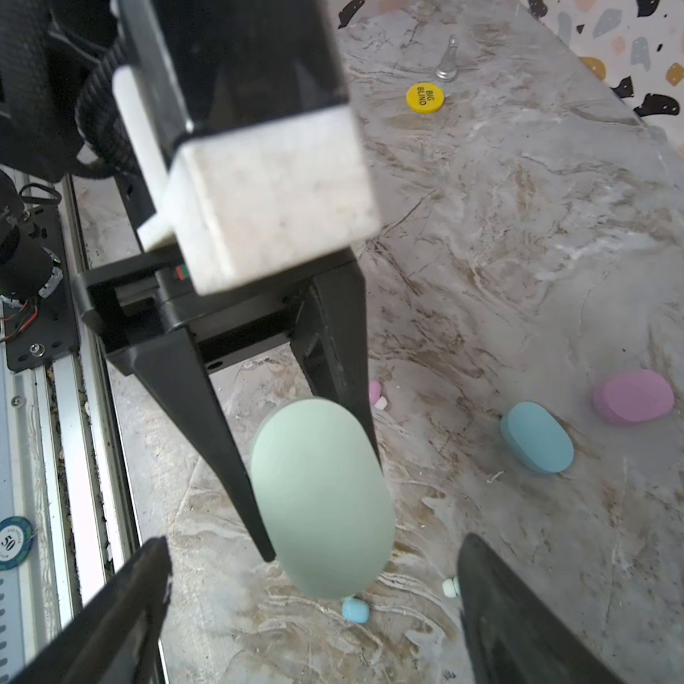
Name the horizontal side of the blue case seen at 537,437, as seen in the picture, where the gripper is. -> left
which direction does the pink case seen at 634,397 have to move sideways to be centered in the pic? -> left
